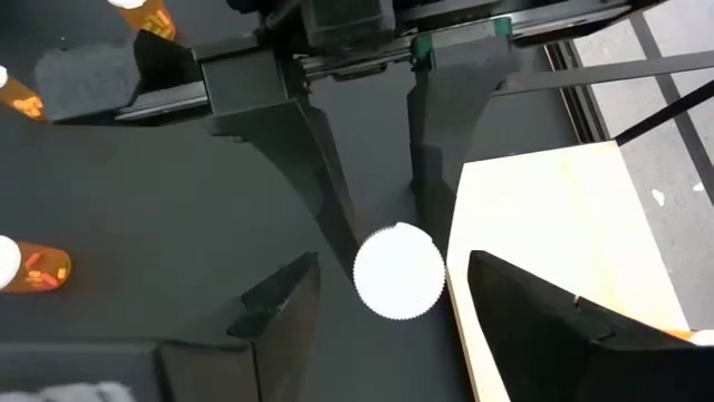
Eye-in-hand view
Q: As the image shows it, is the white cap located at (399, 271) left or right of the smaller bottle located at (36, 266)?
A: right
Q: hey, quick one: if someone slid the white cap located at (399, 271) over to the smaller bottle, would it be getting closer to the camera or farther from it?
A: farther
